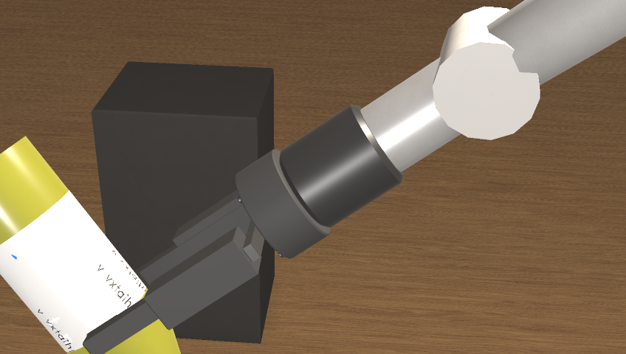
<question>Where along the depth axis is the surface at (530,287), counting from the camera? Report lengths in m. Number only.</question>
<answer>2.28</answer>
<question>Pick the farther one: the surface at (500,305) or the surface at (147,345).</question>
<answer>surface at (500,305)</answer>
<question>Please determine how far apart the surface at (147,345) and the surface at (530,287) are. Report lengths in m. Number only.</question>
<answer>1.90</answer>
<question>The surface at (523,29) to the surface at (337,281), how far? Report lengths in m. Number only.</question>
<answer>1.89</answer>
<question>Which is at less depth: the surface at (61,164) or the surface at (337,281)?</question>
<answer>surface at (337,281)</answer>
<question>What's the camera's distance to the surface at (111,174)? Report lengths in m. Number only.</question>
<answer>1.86</answer>
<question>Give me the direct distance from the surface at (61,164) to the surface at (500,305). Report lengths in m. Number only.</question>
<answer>1.49</answer>
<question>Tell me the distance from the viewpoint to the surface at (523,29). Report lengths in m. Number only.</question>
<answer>0.43</answer>
